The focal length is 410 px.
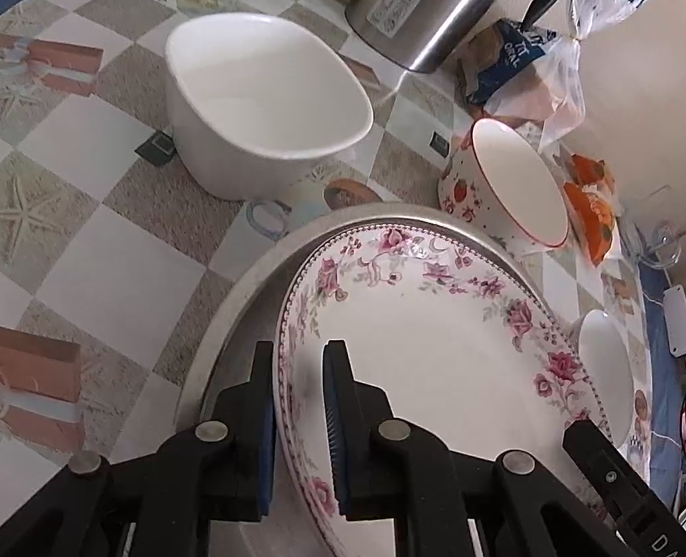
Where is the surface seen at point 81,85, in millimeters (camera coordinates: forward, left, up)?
(194, 160, 119)

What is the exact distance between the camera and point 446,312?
199 mm

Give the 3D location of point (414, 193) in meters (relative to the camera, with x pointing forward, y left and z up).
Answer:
(0.303, -0.055, 0.064)

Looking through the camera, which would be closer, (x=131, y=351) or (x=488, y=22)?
(x=131, y=351)

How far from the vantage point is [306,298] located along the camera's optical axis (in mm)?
133

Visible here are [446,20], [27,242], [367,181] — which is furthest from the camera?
[446,20]

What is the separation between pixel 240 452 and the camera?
7.6cm

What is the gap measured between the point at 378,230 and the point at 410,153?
17.9 centimetres

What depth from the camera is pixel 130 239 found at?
18.2 centimetres

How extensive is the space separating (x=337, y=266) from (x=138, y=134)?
0.149m

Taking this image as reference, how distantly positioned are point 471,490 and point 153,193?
0.199 meters

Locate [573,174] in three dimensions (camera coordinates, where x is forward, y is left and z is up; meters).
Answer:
(0.502, -0.333, 0.139)

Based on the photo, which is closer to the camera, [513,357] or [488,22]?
[513,357]

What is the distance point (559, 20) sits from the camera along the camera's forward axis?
312mm

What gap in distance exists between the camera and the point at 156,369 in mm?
168

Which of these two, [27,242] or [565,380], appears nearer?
[27,242]

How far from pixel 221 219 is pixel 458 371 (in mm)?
146

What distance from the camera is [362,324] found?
16.4 cm

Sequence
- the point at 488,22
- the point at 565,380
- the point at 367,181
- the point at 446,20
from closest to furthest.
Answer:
the point at 565,380 → the point at 367,181 → the point at 446,20 → the point at 488,22

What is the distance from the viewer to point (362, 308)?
16.7cm

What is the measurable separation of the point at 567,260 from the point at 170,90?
40.8cm

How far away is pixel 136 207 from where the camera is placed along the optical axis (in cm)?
18.9
